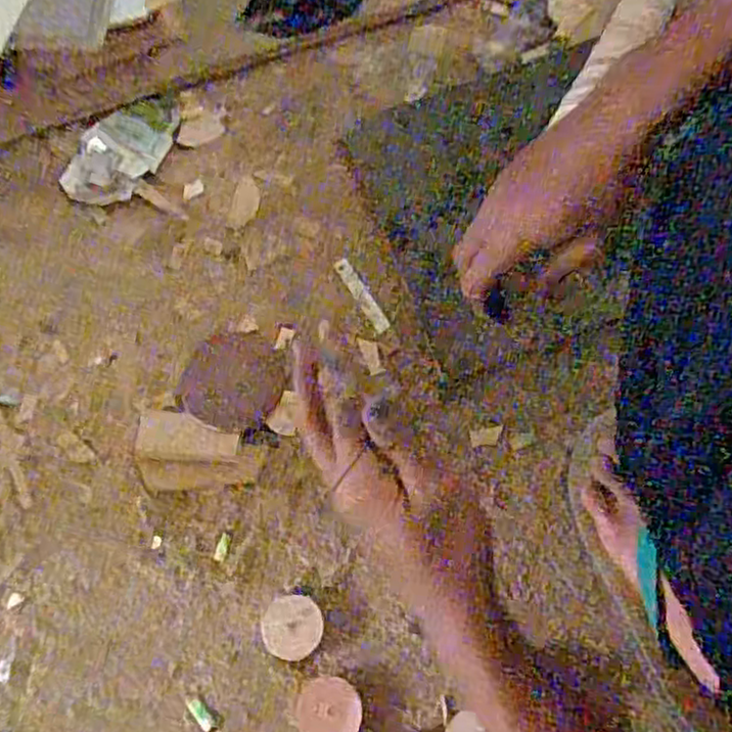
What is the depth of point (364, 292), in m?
0.697
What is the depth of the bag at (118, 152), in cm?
74.1
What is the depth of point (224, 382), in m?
0.674
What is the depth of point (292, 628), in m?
0.599
